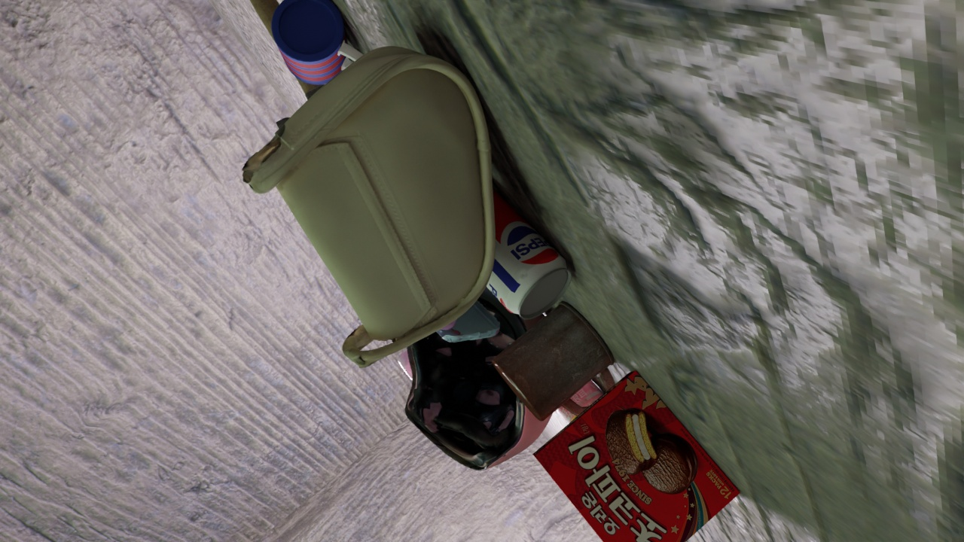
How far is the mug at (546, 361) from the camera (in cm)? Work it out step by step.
Endpoints: (513, 392), (592, 327)
Physical size ~ 11.4 cm
Apparent size = sqrt((592 - 513)**2 + (392 - 327)**2) = 102 px
Focal length ~ 690 px
Distance = focal length * physical size / apparent size = 690 * 11.4 / 102 = 77.1 cm
